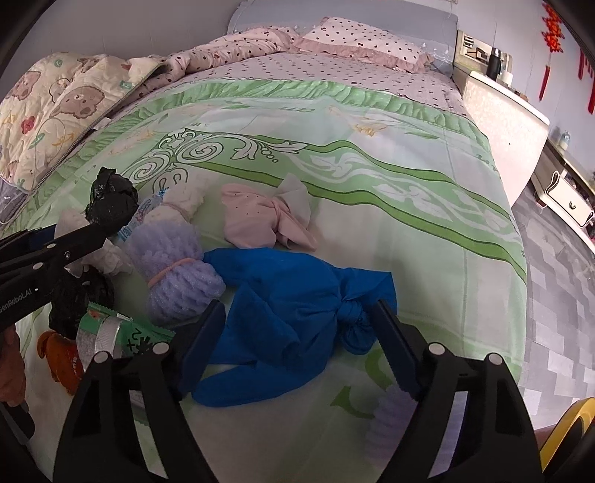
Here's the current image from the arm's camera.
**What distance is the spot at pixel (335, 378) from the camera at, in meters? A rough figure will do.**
Around 0.11 meters

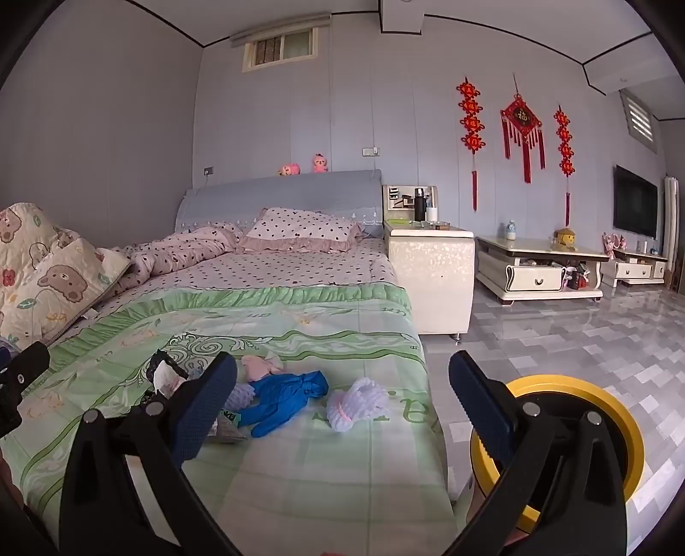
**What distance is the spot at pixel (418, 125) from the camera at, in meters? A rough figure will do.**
Around 2.09 meters

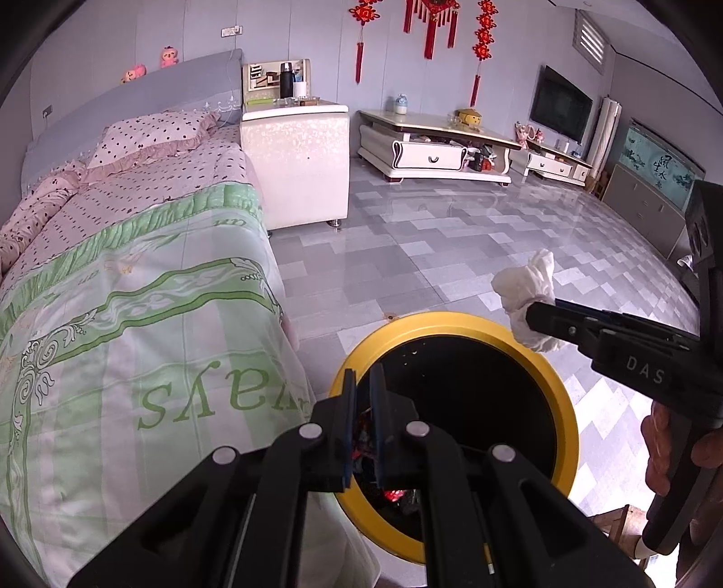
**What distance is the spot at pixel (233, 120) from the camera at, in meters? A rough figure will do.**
Around 1.31 meters

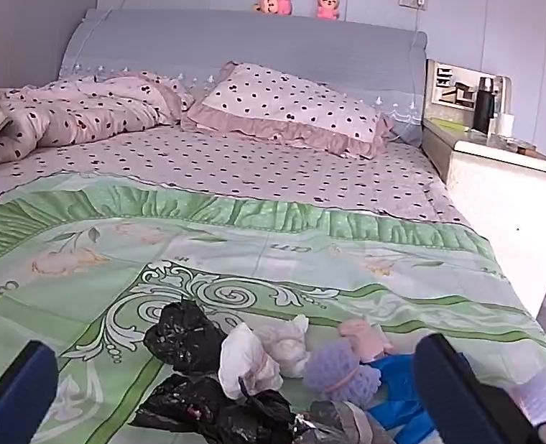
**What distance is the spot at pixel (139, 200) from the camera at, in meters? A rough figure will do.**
Around 0.87 meters

